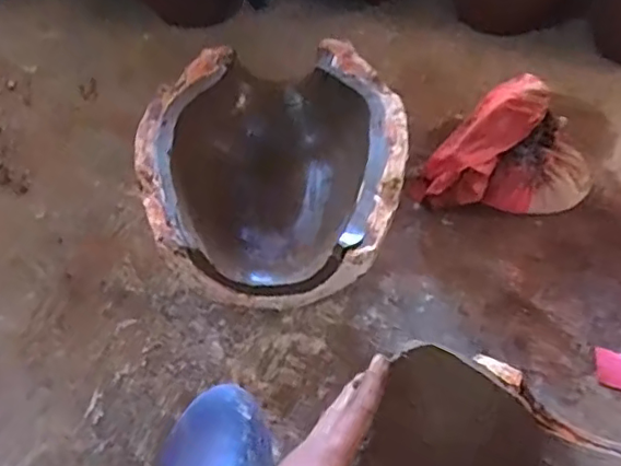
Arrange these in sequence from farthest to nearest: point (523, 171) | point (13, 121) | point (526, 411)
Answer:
point (13, 121), point (523, 171), point (526, 411)

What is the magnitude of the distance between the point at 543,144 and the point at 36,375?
2.096 feet

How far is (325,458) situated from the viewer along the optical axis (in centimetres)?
40.2

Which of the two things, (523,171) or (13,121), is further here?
(13,121)

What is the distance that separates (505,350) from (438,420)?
0.677 feet

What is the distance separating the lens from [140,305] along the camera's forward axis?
71.1 cm

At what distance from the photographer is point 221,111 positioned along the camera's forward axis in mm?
775

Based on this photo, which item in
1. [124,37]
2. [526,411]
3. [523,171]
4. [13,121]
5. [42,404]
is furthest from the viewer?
[124,37]

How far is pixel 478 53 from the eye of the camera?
1025 millimetres

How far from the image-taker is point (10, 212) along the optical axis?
786mm

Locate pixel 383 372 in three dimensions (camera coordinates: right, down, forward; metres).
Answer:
(0.052, 0.099, 0.442)

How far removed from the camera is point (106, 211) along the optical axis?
31.23 inches

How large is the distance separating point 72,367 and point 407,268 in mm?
396

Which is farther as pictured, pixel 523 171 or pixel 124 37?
pixel 124 37

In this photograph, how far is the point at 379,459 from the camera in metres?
0.504

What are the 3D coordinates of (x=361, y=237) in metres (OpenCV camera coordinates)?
(0.051, 0.005, 0.621)

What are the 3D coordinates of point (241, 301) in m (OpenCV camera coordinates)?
(-0.075, 0.073, 0.663)

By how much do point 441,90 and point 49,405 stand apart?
700mm

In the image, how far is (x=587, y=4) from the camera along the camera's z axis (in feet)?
3.342

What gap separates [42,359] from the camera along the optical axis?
659 millimetres

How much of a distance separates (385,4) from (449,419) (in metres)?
0.829

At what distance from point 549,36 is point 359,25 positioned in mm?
317

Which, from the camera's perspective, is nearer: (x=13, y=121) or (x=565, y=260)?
(x=565, y=260)
